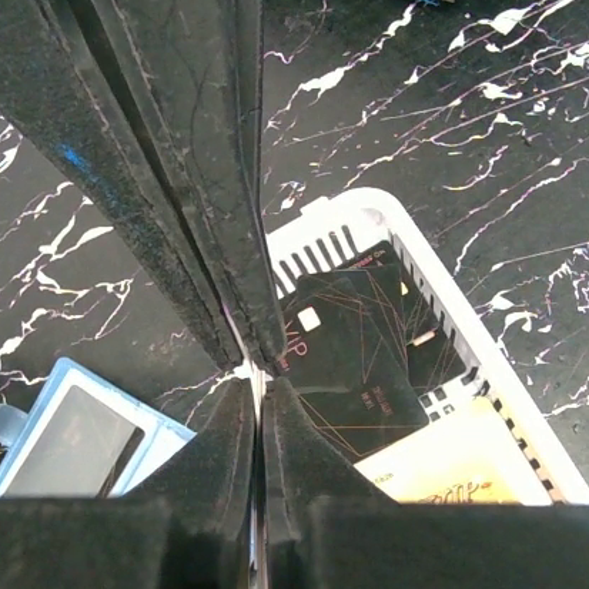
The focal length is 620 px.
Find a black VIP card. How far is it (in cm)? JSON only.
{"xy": [348, 375], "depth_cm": 30.6}
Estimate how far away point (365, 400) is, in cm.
29.9
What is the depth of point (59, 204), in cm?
41.3
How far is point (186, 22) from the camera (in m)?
0.071
